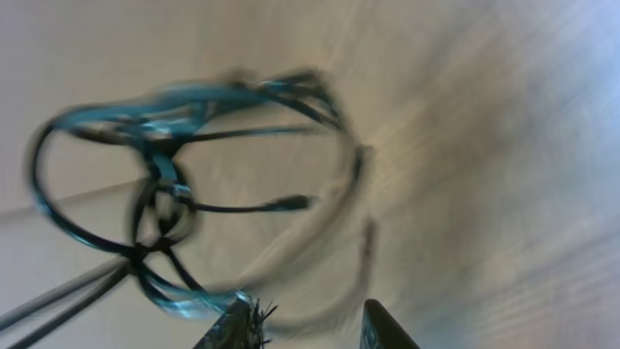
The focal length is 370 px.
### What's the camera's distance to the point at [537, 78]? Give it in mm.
260 millimeters

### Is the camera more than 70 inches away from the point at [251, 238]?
no

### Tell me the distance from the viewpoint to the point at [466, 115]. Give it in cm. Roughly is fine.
31 centimeters

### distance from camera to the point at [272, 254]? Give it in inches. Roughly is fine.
28 inches

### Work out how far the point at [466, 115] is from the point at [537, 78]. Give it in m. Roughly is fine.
0.06 meters

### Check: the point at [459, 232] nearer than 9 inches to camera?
no

